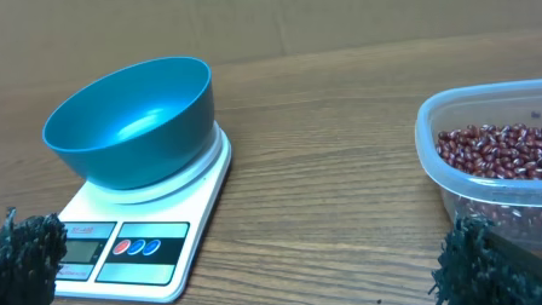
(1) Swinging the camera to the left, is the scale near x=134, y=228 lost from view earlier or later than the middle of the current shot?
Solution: later
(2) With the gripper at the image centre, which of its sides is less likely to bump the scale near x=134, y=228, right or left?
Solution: right
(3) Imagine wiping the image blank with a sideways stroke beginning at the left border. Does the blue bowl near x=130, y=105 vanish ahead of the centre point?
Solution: yes
